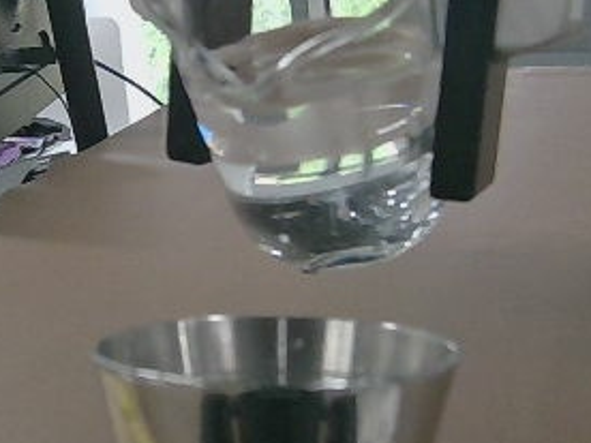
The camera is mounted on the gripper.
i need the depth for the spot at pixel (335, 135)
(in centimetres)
17.3 cm.
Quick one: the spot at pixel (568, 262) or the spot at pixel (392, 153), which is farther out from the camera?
The spot at pixel (568, 262).
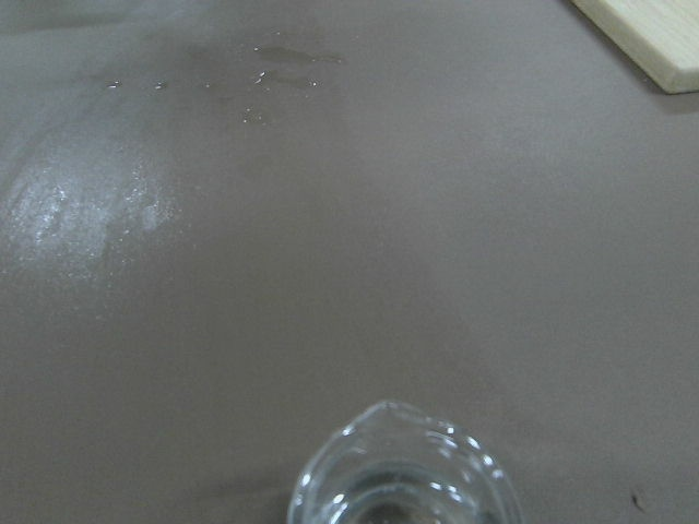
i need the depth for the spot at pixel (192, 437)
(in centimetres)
18.5 cm.
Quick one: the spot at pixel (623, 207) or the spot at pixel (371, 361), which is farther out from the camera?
The spot at pixel (623, 207).
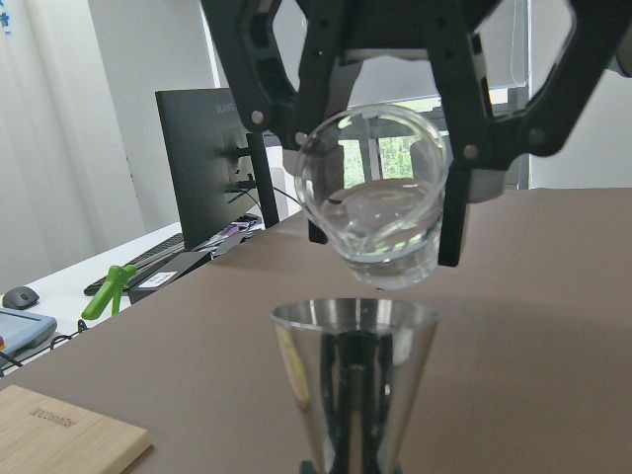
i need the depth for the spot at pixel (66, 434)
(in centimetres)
44.9 cm.
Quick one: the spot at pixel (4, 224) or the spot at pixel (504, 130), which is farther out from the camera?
The spot at pixel (4, 224).
